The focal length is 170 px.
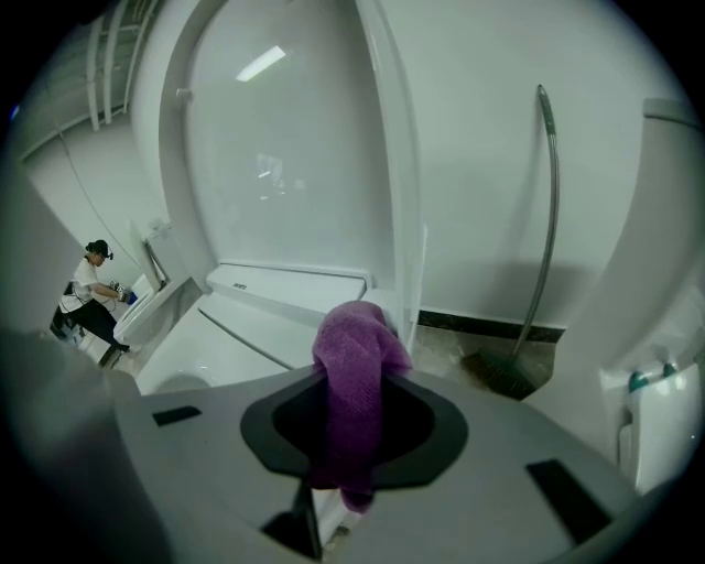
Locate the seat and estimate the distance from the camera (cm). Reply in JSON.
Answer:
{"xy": [215, 346], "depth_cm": 17.9}

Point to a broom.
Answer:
(501, 375)

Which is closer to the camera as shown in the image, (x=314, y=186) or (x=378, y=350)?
(x=378, y=350)

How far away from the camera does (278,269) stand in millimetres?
204

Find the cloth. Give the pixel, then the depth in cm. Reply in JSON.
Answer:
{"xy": [354, 370], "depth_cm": 8.4}

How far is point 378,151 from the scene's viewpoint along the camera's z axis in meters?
0.09

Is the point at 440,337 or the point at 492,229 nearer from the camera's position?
the point at 492,229

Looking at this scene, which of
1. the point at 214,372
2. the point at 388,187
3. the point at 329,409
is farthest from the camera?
the point at 214,372

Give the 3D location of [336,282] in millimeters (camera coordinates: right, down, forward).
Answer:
(-18, 0, 163)

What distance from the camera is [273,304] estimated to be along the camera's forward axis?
6.96 inches

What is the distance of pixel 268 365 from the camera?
14.8cm

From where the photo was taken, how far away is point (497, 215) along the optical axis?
32.6 centimetres

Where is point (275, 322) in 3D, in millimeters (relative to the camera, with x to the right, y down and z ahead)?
(-94, 47, 183)

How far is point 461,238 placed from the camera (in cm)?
41.1

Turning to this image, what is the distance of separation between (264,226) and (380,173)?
14.7 cm

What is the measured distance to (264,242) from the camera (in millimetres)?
194

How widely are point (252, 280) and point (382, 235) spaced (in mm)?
182

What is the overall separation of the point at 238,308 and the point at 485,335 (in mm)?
800

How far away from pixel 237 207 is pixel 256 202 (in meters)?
0.05

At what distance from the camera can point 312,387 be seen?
0.236 feet
